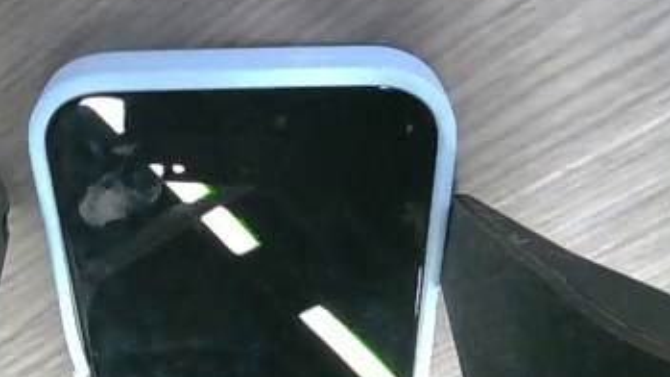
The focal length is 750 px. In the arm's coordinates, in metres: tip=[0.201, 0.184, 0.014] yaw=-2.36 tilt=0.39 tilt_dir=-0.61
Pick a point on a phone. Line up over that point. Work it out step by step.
Phone: pixel (248, 201)
Where the gripper would land: (217, 215)
Offset right in the picture ≈ 0.006 m
Offset up in the picture ≈ 0.009 m
Picture right, in the arm's axes = (cos(yaw), sin(yaw)) = (cos(-2.36), sin(-2.36)) = (-0.710, -0.704)
Picture up, in the arm's axes = (-sin(yaw), cos(yaw)) = (0.704, -0.710)
Move = offset right × picture right + offset up × picture up = 0.006 × (-0.710, -0.704) + 0.009 × (0.704, -0.710) = (0.002, -0.011) m
New position = tip + move = (0.201, 0.184) + (0.002, -0.011) = (0.203, 0.173) m
Length of the move = √(0.002² + (-0.011)²) = 0.011 m
Lined up already (within 0.02 m)? 0.011 < 0.02, so yes
